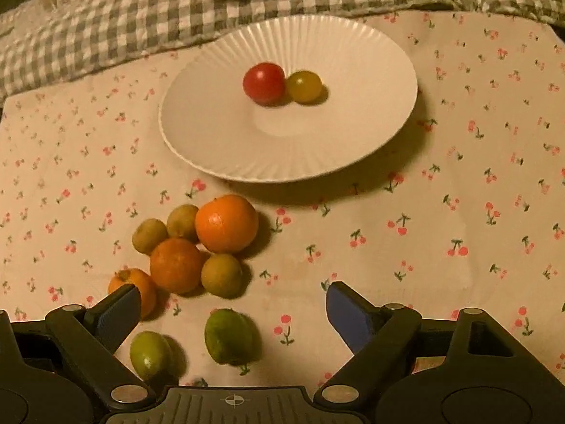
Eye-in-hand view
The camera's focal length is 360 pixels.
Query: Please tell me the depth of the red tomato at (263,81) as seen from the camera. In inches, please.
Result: 12 in.
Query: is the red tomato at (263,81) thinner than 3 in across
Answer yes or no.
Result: Yes.
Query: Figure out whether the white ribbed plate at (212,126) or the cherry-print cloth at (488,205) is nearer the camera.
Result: The cherry-print cloth.
